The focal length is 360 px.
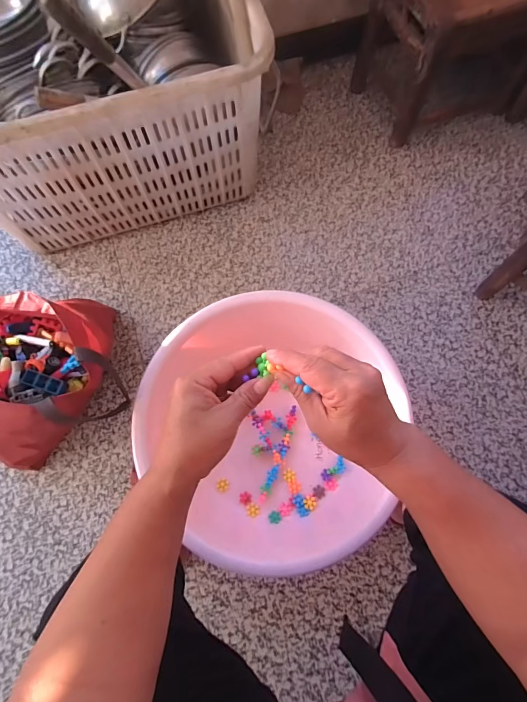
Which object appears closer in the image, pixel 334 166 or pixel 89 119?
pixel 89 119

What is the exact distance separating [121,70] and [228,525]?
83.9 cm

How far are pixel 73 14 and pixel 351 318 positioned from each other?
614mm

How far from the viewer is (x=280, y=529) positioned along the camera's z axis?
72.8cm

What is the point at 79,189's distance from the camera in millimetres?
756

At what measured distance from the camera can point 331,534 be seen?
2.394 feet

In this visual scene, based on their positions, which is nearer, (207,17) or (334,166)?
(207,17)

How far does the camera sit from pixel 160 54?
2.404 feet

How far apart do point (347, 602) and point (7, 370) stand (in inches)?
29.79

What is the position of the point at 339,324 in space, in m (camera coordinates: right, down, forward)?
(0.145, -0.050, 0.690)

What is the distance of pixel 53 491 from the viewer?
77.5cm

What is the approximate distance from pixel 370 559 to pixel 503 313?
645mm

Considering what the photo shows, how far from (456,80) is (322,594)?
150.3 cm

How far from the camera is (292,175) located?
101.3cm

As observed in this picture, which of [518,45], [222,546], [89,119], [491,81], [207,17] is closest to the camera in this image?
[89,119]

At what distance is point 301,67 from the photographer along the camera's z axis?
114.4cm

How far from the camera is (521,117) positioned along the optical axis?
1070 millimetres

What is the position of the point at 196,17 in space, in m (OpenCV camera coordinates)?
(-0.154, -0.764, 0.830)

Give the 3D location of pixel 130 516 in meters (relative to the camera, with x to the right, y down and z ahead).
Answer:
(-0.102, 0.127, 0.277)

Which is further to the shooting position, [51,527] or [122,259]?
[122,259]

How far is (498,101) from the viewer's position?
1.10 meters

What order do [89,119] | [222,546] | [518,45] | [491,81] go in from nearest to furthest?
[89,119]
[222,546]
[518,45]
[491,81]

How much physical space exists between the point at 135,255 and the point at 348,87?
839 millimetres
